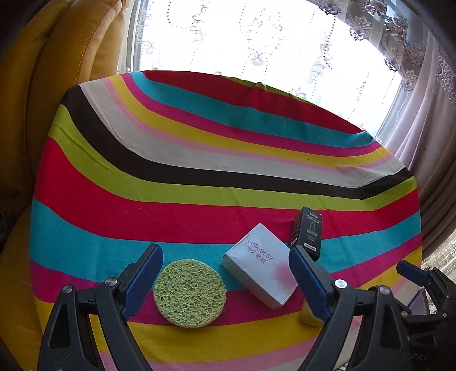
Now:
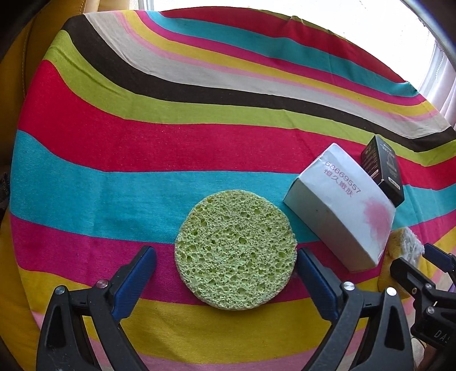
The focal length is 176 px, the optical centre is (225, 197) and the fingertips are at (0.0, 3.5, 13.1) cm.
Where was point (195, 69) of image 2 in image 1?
[165, 145]
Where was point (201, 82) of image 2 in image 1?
[169, 160]
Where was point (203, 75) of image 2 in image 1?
[171, 152]
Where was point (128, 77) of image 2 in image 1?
[115, 153]
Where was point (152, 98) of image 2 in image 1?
[133, 176]
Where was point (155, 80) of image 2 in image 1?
[135, 157]
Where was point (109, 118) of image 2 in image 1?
[102, 192]
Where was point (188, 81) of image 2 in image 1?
[159, 159]
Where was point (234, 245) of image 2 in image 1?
[188, 292]
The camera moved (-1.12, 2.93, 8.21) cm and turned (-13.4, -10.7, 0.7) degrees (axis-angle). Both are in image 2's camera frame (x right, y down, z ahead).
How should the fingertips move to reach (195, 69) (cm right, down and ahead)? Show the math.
Same point in image 1: (165, 145)
Lens distortion: too large to triangulate
Depth ≈ 22.7 cm
Right of the camera ≈ -4.8 cm
Down from the camera ≈ -20.7 cm
From the fingertips = (right, down, depth) − fingertips = (-4.8, -20.7, 22.7) − (0.0, 3.5, 13.1) = (-4.8, -24.2, 9.6) cm
Between the fingers? no
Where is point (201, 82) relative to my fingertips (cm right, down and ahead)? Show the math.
Same point in image 1: (169, 160)
Lens distortion: too large to triangulate
Depth ≈ 22.1 cm
Right of the camera ≈ -3.6 cm
Down from the camera ≈ -17.1 cm
From the fingertips = (right, down, depth) − fingertips = (-3.6, -17.1, 22.1) − (0.0, 3.5, 13.1) = (-3.6, -20.6, 9.0) cm
Between the fingers? no
